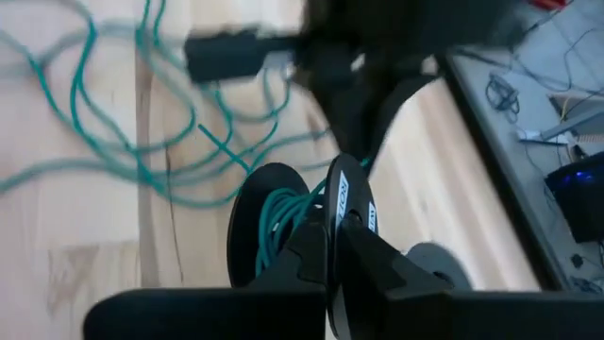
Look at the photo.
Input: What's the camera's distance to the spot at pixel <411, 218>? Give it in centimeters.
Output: roughly 27.2 centimeters
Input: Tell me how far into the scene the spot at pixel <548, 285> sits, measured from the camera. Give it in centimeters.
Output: roughly 30.5 centimeters
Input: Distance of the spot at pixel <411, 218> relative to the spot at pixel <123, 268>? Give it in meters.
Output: roughly 0.222 meters
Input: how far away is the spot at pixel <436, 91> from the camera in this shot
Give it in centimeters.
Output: roughly 38.6 centimeters
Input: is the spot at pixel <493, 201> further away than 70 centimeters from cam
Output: no
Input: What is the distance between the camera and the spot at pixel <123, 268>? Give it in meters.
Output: roughly 0.162 meters
